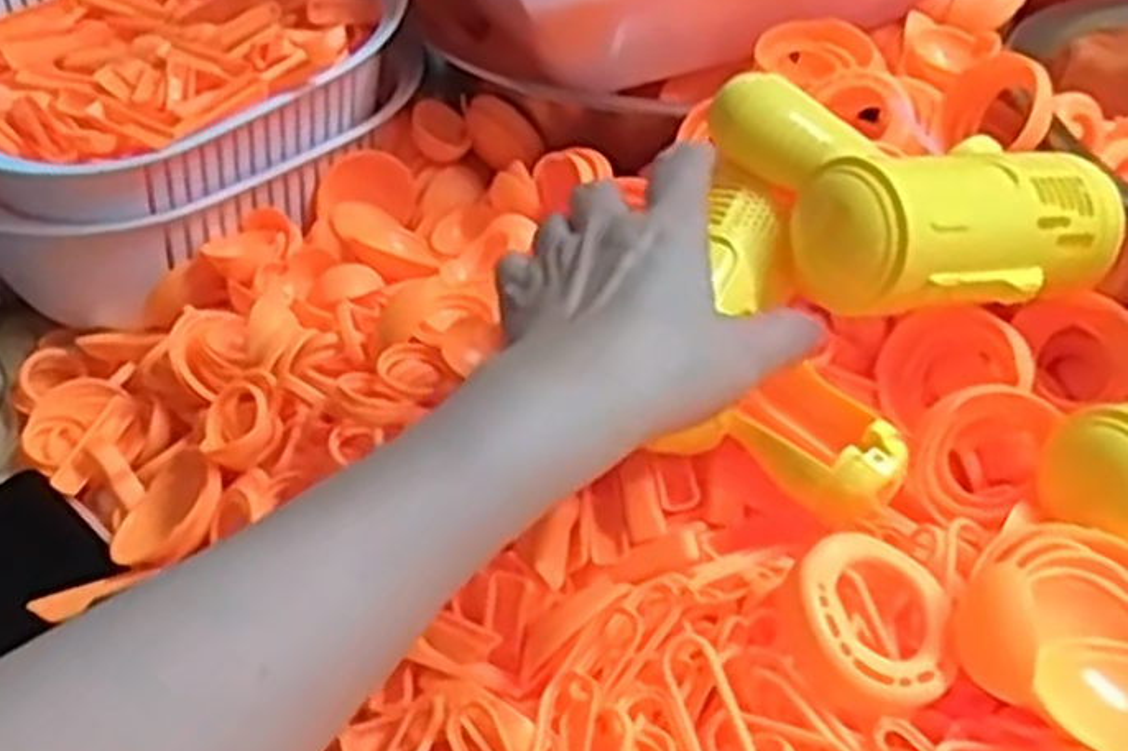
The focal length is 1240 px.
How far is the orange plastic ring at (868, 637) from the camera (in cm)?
40.5
